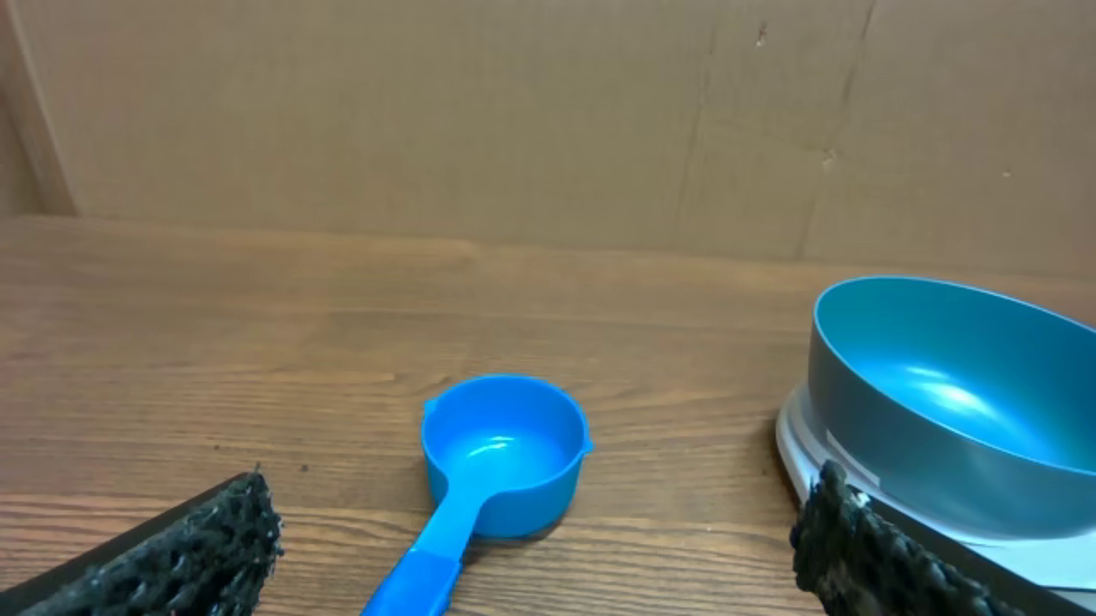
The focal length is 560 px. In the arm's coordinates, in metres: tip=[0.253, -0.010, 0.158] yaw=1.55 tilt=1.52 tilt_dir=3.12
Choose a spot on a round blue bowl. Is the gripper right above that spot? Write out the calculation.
Round blue bowl: pixel (949, 373)
Spot straight below the gripper: below the image
Gap right in the image: about 0.264 m
Gap up in the image: about 0.223 m
Image right, in the arm's axes = (cos(yaw), sin(yaw)) = (cos(1.55), sin(1.55)) = (0.021, 1.000)
Image up, in the arm's axes = (-sin(yaw), cos(yaw)) = (-1.000, 0.021)
Move = gap right * image right + gap up * image up = 0.264 * (0.021, 1.000) + 0.223 * (-1.000, 0.021) = (-0.217, 0.269) m
Goal = tip + move = (0.253, -0.010) + (-0.217, 0.269) = (0.036, 0.259) m
Distance to move = sqrt((-0.217)^2 + 0.269^2) = 0.346 m
Lined up (within 0.02 m)? 0.346 >= 0.02, so no
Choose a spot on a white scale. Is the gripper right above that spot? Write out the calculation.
White scale: pixel (1052, 562)
Spot straight below the gripper: below the image
Gap right in the image: about 0.259 m
Gap up in the image: about 0.110 m
Image right, in the arm's axes = (cos(yaw), sin(yaw)) = (cos(1.55), sin(1.55)) = (0.021, 1.000)
Image up, in the arm's axes = (-sin(yaw), cos(yaw)) = (-1.000, 0.021)
Move = gap right * image right + gap up * image up = 0.259 * (0.021, 1.000) + 0.110 * (-1.000, 0.021) = (-0.105, 0.261) m
Goal = tip + move = (0.253, -0.010) + (-0.105, 0.261) = (0.148, 0.251) m
Distance to move = sqrt((-0.105)^2 + 0.261^2) = 0.281 m
Lined up (within 0.02 m)? 0.281 >= 0.02, so no
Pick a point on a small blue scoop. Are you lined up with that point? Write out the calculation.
Small blue scoop: pixel (507, 444)
Spot straight below the gripper: below the image
Gap right in the image: about -0.013 m
Gap up in the image: about 0.185 m
Image right, in the arm's axes = (cos(yaw), sin(yaw)) = (cos(1.55), sin(1.55)) = (0.021, 1.000)
Image up, in the arm's axes = (-sin(yaw), cos(yaw)) = (-1.000, 0.021)
Move = gap right * image right + gap up * image up = -0.013 * (0.021, 1.000) + 0.185 * (-1.000, 0.021) = (-0.185, -0.009) m
Goal = tip + move = (0.253, -0.010) + (-0.185, -0.009) = (0.068, -0.019) m
Distance to move = sqrt((-0.185)^2 + (-0.009)^2) = 0.185 m
Lined up (within 0.02 m)? 0.185 >= 0.02, so no
